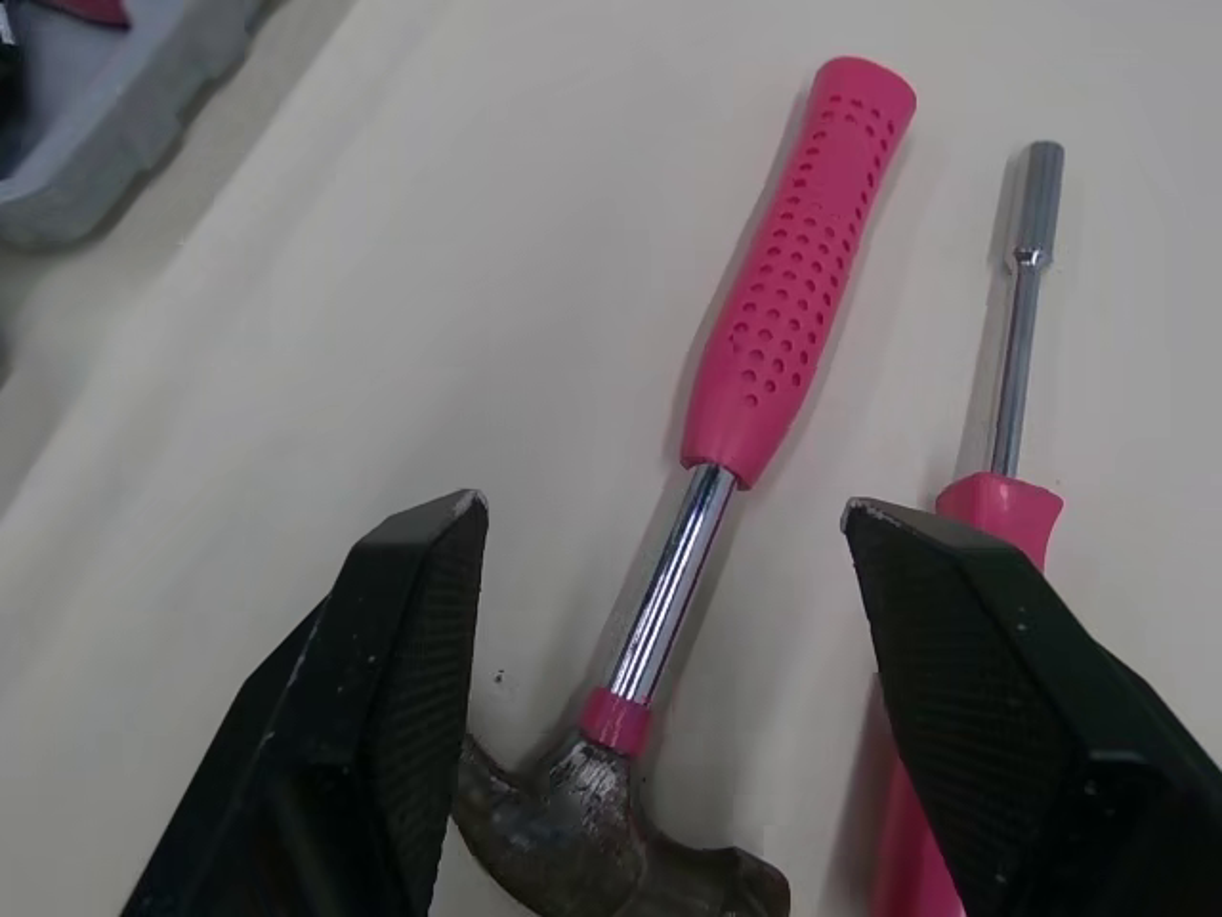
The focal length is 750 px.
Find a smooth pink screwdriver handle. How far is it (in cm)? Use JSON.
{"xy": [774, 325], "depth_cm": 13.9}
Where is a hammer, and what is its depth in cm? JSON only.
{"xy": [562, 831], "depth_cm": 10.9}
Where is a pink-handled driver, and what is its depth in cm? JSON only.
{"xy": [1016, 511], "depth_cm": 13.2}
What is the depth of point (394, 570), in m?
0.07
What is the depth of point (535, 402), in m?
0.14
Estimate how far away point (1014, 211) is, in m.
0.16
